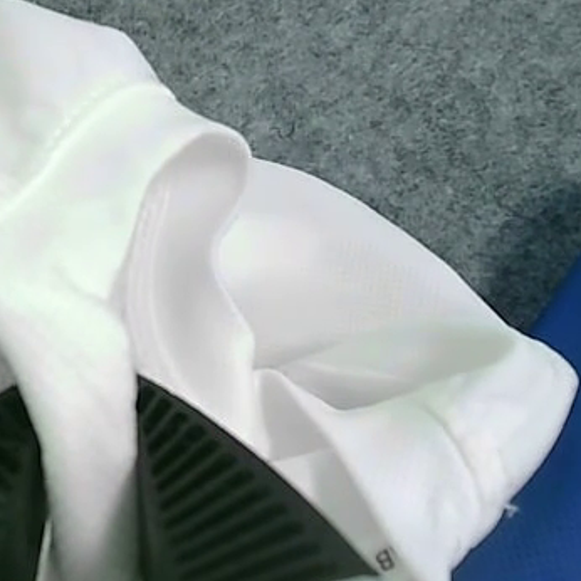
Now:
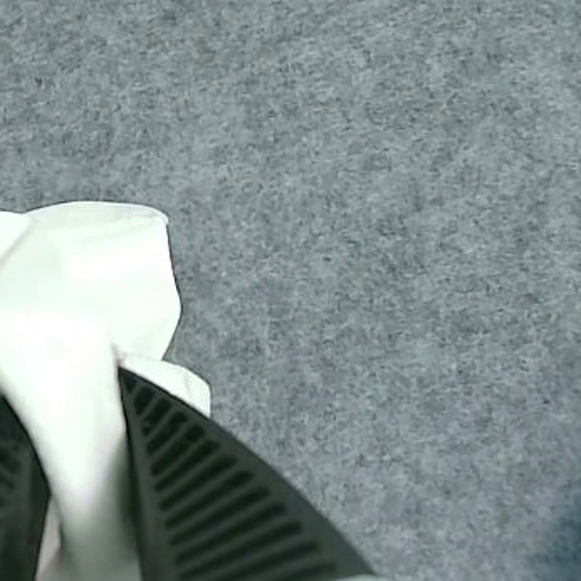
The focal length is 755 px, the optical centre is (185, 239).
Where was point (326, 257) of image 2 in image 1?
hidden
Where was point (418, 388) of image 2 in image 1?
hidden
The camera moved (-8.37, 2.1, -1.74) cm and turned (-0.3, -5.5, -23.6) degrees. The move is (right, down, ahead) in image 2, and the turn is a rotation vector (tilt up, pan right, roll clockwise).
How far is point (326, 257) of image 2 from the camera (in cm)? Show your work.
In image 1: hidden, so can't triangulate
Depth ≈ 23.0 cm
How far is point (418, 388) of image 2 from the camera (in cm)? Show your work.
In image 1: hidden, so can't triangulate
Depth ≈ 21.3 cm
